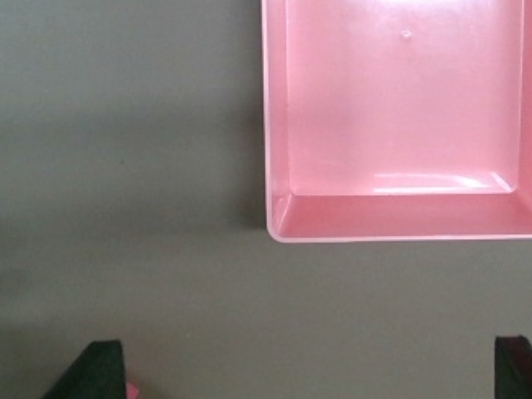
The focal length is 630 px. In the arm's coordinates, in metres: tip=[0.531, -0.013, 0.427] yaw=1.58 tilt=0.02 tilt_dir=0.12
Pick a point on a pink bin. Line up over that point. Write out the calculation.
Pink bin: pixel (267, 35)
Spot straight below the gripper: (334, 119)
Offset right in the image ≈ -0.049 m
Offset up in the image ≈ 0.079 m
Image right, in the arm's axes = (cos(yaw), sin(yaw)) = (cos(1.58), sin(1.58)) = (-0.009, 1.000)
Image up, in the arm's axes = (-sin(yaw), cos(yaw)) = (-1.000, -0.009)
Move = offset right × image right + offset up × image up = -0.049 × (-0.009, 1.000) + 0.079 × (-1.000, -0.009) = (-0.079, -0.050) m
Target = tip + move = (0.531, -0.013) + (-0.079, -0.050) = (0.452, -0.063) m
Distance to move = √((-0.079)² + (-0.050)²) = 0.093 m
Lined up before the move (within 0.02 m)? 0.093 ≥ 0.02, so no
